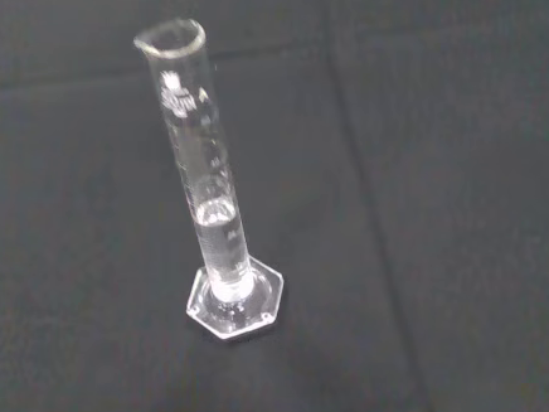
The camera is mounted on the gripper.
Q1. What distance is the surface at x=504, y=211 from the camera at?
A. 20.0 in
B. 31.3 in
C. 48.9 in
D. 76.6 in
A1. A

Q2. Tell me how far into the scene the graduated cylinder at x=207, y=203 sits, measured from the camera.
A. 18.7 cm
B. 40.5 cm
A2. B

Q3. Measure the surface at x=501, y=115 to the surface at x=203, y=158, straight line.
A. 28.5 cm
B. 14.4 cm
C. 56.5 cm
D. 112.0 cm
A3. A

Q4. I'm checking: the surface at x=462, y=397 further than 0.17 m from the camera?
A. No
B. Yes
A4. B

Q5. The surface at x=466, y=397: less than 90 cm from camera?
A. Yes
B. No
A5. A

